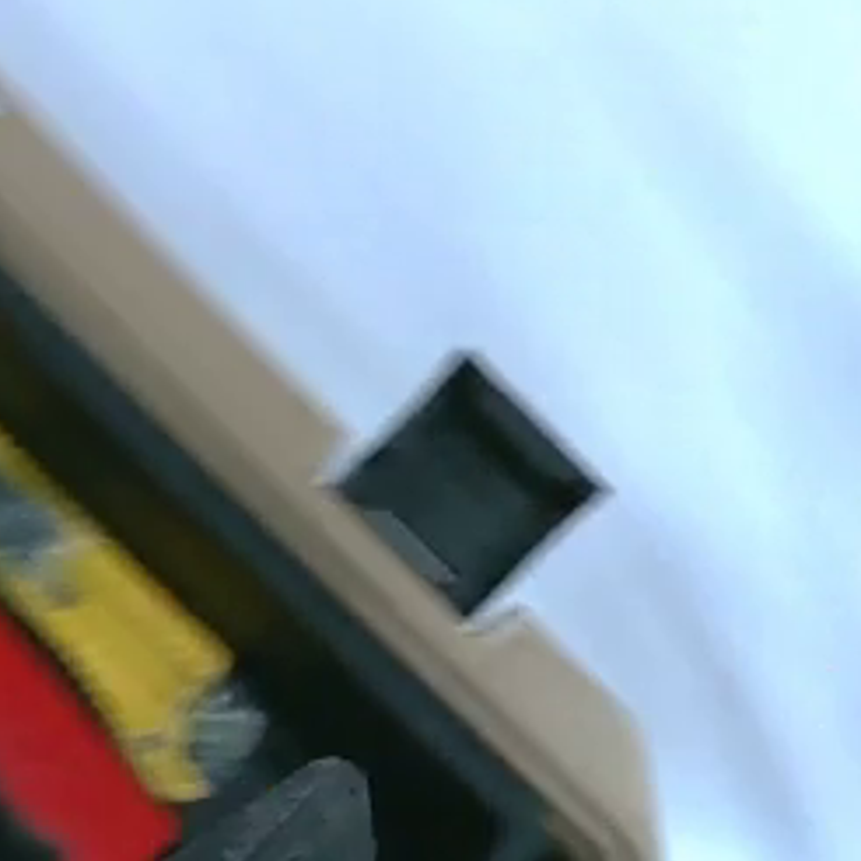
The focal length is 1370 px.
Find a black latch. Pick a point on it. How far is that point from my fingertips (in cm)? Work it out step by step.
Where the fingertips would meet: pixel (628, 794), depth ≈ 14.9 cm
Black latch: pixel (467, 484), depth ≈ 33.9 cm
Forward = object depth − fingertip depth = 33.9 − 14.9 = 19.0 cm
Right of the fingertips ≈ -3.9 cm
Down from the fingertips ≈ -5.2 cm
Total distance = √(forward² + right² + down²) = √(19.0² + (-3.9)² + (-5.2)²) = 20.1 cm
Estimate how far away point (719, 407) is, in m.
0.538
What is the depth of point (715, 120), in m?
0.570
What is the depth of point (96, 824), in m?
0.279
